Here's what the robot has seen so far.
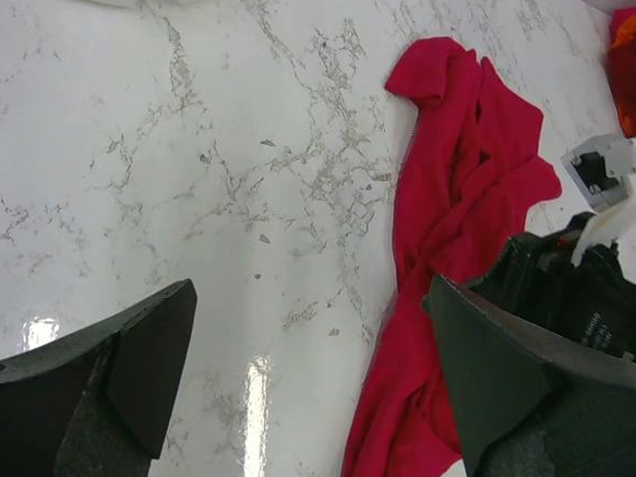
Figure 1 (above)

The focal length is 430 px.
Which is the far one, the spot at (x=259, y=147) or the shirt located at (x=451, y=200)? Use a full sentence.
Of the spot at (x=259, y=147) and the shirt located at (x=451, y=200), the one sitting further away is the shirt located at (x=451, y=200).
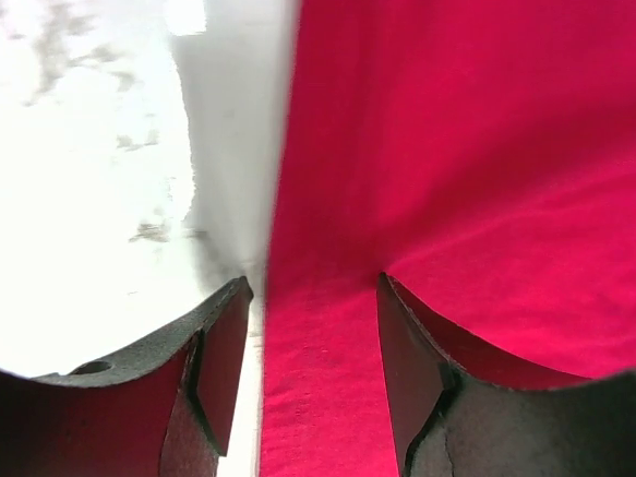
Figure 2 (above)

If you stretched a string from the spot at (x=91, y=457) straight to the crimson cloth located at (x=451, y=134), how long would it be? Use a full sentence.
The spot at (x=91, y=457) and the crimson cloth located at (x=451, y=134) sit about 11.6 cm from each other.
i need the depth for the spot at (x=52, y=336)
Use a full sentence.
The distance from the camera to the spot at (x=52, y=336) is 15.7 cm.
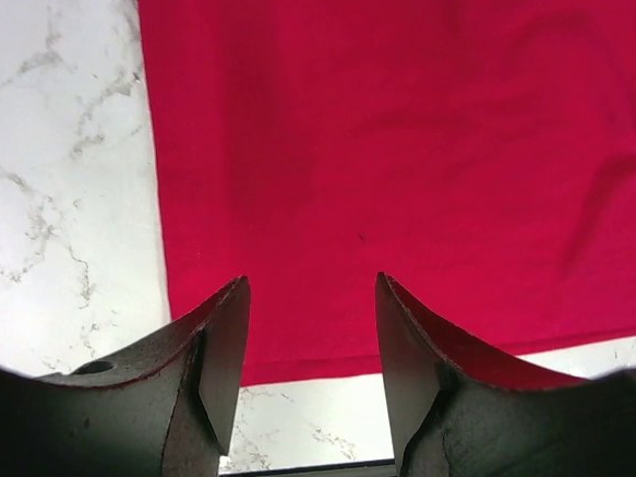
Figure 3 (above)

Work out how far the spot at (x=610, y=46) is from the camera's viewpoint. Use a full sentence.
The spot at (x=610, y=46) lies at roughly 18.2 cm from the camera.
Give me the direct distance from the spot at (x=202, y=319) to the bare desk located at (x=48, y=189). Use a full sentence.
The real-world distance between the spot at (x=202, y=319) and the bare desk located at (x=48, y=189) is approximately 12.4 cm.
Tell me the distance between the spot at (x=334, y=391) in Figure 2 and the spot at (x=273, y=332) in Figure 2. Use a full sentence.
As the crow flies, the spot at (x=334, y=391) in Figure 2 to the spot at (x=273, y=332) in Figure 2 is 4.5 cm.
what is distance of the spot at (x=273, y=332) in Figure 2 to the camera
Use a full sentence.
In camera coordinates, the spot at (x=273, y=332) in Figure 2 has a depth of 16.4 cm.
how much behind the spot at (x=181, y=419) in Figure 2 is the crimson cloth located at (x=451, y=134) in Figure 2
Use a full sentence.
The additional distance from the camera to the crimson cloth located at (x=451, y=134) in Figure 2, beyond the spot at (x=181, y=419) in Figure 2, is 5.0 cm.
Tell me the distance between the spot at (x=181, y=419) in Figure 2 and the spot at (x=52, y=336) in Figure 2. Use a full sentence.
Between the spot at (x=181, y=419) in Figure 2 and the spot at (x=52, y=336) in Figure 2, the distance is 10.9 cm.
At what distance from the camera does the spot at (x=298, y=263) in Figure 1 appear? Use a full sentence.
The estimated depth of the spot at (x=298, y=263) in Figure 1 from the camera is 38.4 cm.
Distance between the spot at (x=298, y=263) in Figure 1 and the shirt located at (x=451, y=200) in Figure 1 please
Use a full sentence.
The spot at (x=298, y=263) in Figure 1 and the shirt located at (x=451, y=200) in Figure 1 sit about 19.1 cm from each other.
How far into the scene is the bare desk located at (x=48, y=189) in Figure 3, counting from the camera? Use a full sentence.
The bare desk located at (x=48, y=189) in Figure 3 lies at roughly 18.0 cm from the camera.
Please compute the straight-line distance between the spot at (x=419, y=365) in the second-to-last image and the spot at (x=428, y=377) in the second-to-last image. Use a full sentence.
A string stretched from the spot at (x=419, y=365) in the second-to-last image to the spot at (x=428, y=377) in the second-to-last image would measure 0.6 cm.
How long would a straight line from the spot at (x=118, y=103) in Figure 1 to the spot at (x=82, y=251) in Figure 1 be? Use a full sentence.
The real-world distance between the spot at (x=118, y=103) in Figure 1 and the spot at (x=82, y=251) in Figure 1 is approximately 12.5 cm.
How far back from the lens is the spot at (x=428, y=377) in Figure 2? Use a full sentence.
From the lens, the spot at (x=428, y=377) in Figure 2 is about 8.3 cm away.
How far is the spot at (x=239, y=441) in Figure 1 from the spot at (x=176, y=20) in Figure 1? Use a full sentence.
The real-world distance between the spot at (x=239, y=441) in Figure 1 and the spot at (x=176, y=20) in Figure 1 is approximately 36.5 cm.
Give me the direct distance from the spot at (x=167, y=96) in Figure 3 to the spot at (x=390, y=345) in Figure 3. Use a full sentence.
The distance from the spot at (x=167, y=96) in Figure 3 to the spot at (x=390, y=345) in Figure 3 is 12.8 cm.
